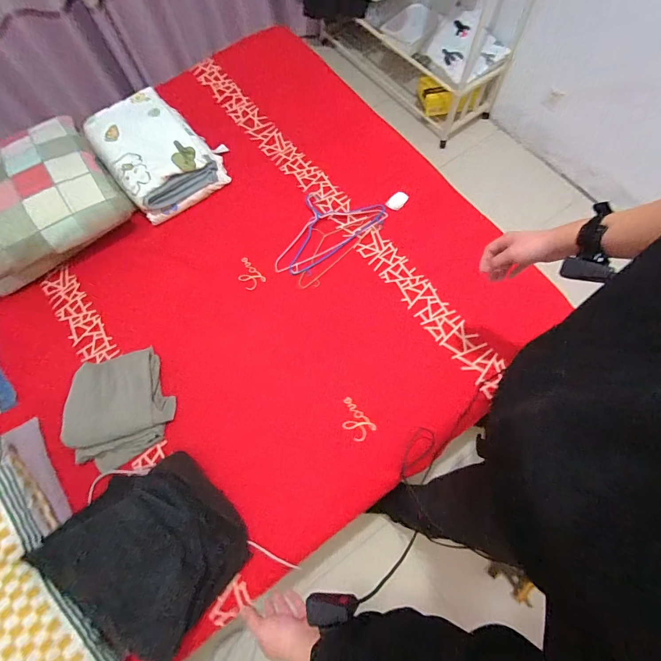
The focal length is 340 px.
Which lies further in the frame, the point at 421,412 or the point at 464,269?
the point at 464,269

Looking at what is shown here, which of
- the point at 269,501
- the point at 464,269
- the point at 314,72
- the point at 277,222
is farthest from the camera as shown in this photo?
the point at 314,72

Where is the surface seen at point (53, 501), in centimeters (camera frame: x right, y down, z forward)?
(-76.5, 47.3, 93.5)

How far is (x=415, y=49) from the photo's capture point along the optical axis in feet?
6.28

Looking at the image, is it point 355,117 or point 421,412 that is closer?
point 421,412

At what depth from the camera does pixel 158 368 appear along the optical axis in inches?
42.10

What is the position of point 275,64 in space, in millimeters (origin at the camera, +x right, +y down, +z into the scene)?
(-237, -1154, 1467)

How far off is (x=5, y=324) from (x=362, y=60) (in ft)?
7.91

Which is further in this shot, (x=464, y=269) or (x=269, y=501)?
(x=464, y=269)

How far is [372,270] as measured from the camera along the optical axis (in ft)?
3.89

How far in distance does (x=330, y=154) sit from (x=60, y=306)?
1.15 metres

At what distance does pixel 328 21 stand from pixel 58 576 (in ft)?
9.55

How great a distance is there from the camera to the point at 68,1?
1471 millimetres

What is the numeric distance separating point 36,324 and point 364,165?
131.3 cm

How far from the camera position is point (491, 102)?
2.04 m

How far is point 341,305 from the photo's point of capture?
1.14m

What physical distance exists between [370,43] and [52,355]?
248.8 cm

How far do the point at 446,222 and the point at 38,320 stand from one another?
1.46m

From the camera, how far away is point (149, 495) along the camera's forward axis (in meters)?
0.84

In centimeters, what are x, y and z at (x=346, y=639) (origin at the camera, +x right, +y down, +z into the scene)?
(1.9, 37.4, 40.9)

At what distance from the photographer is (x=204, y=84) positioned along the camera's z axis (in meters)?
1.45

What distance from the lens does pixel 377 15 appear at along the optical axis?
6.568ft

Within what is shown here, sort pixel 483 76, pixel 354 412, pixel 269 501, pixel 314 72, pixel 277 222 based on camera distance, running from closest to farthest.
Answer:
pixel 269 501 < pixel 354 412 < pixel 277 222 < pixel 314 72 < pixel 483 76
